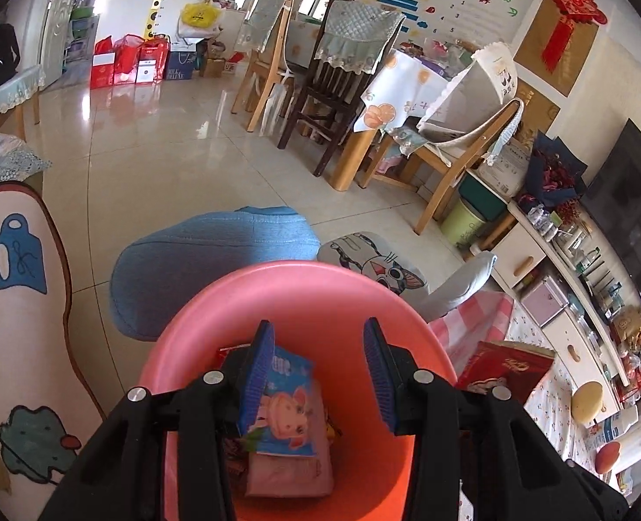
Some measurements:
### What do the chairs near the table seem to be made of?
Mostly wood

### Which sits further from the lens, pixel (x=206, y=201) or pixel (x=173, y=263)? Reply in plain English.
Farther: pixel (x=206, y=201)

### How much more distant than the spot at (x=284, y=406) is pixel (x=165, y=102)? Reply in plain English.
My estimate is 127.7 centimetres.

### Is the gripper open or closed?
The gripper is open.

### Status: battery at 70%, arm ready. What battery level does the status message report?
The battery is at 70%.

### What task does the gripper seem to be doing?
Putting in or taking out packets

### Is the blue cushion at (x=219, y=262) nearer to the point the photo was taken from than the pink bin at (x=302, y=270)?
No

